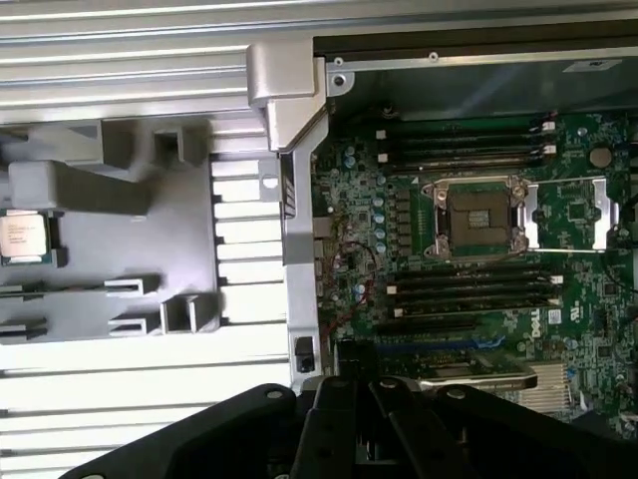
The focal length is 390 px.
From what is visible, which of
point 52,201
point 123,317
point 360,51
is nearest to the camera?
point 360,51

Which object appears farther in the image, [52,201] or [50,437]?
[50,437]

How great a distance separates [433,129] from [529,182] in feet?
0.330

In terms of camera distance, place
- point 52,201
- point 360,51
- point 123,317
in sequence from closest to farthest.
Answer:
1. point 360,51
2. point 52,201
3. point 123,317

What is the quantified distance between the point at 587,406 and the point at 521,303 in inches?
4.74

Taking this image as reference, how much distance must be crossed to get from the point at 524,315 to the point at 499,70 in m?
0.234

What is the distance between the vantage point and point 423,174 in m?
0.355

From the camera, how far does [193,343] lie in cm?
37.7

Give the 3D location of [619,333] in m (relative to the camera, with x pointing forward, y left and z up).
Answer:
(0.362, -0.281, -0.084)

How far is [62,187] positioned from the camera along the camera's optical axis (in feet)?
0.776

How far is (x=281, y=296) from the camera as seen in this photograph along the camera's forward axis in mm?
374

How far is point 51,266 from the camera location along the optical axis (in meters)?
0.366

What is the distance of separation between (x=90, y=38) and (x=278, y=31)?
0.582 feet

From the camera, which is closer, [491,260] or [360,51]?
[360,51]

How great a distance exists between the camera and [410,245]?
35.5 cm

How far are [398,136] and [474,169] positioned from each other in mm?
75

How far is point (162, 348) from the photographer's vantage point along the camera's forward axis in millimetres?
377

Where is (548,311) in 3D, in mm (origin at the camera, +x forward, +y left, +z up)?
(361, -214, -63)

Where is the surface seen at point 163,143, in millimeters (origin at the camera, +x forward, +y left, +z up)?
(342, 135, 88)

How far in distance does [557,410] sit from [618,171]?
0.227 m

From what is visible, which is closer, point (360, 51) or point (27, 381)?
point (360, 51)

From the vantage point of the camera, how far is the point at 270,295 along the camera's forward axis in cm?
37.4

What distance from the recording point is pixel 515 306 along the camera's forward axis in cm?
35.4
